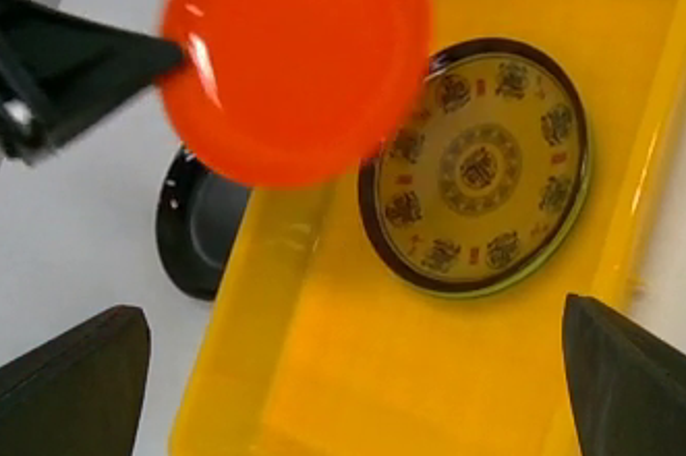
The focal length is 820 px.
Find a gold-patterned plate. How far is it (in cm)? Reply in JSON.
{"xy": [473, 191], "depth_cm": 47.3}
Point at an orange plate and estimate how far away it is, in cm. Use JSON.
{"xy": [299, 11], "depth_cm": 40.9}
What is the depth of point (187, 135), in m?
0.415
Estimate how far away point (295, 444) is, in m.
0.517
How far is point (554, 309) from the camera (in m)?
0.442
